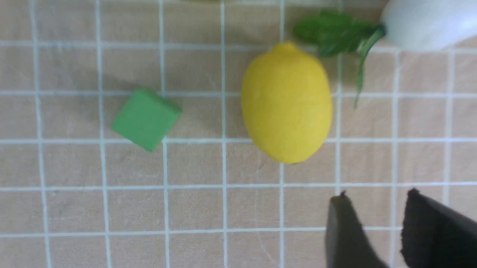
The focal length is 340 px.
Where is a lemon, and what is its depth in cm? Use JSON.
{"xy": [287, 106], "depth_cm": 22.4}
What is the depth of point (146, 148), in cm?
24.5
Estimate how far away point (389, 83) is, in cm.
29.0
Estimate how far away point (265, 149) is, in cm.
24.4
